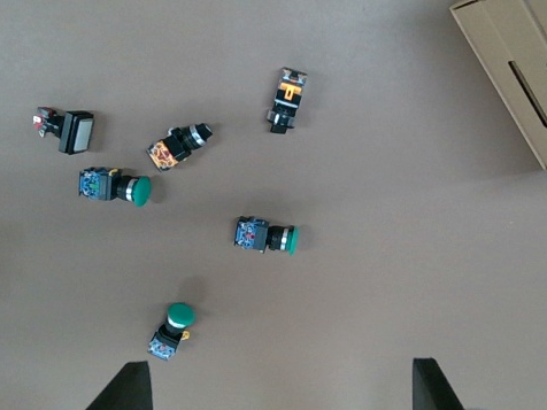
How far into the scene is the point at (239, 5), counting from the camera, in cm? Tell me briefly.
The camera is separated from the point at (239, 5) by 52 cm.
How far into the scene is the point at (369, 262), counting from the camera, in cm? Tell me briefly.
The camera is separated from the point at (369, 262) by 60 cm.
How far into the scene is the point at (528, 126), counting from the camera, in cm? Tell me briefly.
The camera is separated from the point at (528, 126) by 52 cm.
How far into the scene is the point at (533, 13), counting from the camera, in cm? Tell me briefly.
The camera is separated from the point at (533, 13) by 34 cm.
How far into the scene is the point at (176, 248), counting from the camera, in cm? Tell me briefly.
The camera is separated from the point at (176, 248) by 61 cm.
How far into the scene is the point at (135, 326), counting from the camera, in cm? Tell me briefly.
The camera is separated from the point at (135, 326) by 65 cm.
